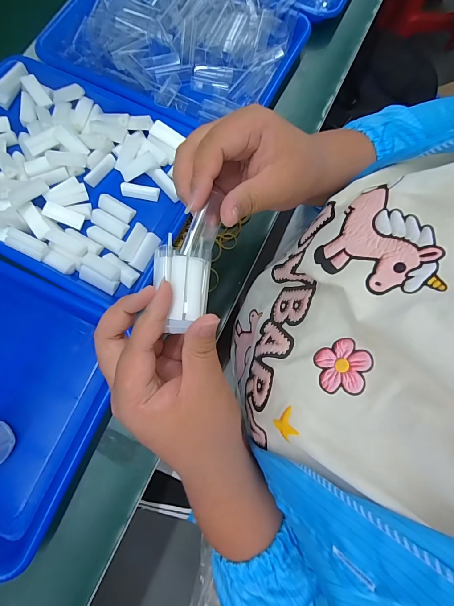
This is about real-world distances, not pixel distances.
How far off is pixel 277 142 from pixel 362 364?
0.535ft

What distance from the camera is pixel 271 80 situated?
1.383 ft

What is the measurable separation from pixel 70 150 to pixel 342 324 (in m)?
0.36

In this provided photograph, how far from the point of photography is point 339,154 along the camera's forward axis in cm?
28.2

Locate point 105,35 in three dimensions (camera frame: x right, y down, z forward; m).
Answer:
(-0.167, -0.370, 0.393)

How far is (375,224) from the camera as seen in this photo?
212 millimetres

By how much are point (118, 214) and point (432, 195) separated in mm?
310

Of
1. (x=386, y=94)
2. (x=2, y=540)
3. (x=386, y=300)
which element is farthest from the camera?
(x=386, y=94)

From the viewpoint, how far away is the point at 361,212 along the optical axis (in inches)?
8.73

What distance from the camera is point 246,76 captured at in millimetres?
417

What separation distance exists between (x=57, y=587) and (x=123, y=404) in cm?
28.3

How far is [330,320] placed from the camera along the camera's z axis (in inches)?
9.29

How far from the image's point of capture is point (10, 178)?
1.144 feet

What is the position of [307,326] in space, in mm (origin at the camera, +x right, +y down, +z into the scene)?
(57, 15, 246)

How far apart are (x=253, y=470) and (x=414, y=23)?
1854 millimetres

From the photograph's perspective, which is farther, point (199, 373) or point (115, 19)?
point (115, 19)

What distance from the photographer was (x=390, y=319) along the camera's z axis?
0.20 m

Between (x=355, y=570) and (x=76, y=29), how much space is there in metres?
0.65

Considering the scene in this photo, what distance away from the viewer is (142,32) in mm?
401

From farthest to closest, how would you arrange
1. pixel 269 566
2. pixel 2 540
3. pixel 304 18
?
pixel 304 18 → pixel 2 540 → pixel 269 566

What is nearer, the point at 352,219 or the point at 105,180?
the point at 352,219

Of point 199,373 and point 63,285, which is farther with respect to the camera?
point 63,285

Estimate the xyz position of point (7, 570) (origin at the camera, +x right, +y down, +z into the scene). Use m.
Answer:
(-0.195, 0.232, 0.293)
